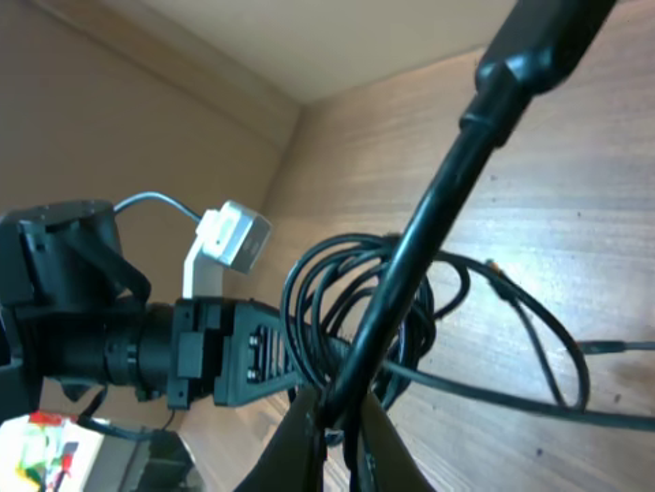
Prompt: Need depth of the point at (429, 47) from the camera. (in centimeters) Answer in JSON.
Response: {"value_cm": 65.4}

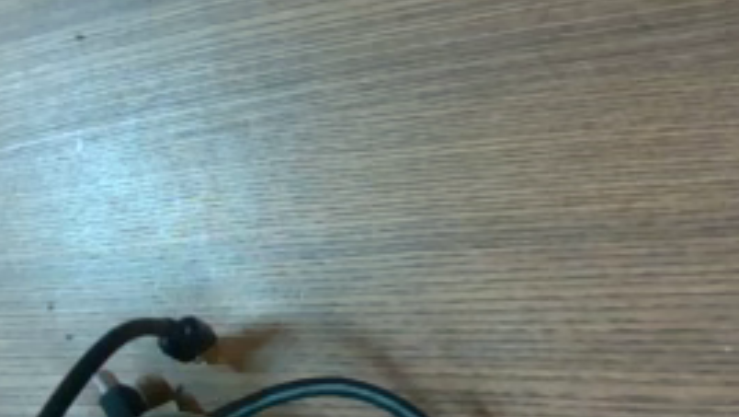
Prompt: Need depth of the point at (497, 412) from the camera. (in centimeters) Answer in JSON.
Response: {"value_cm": 27.8}

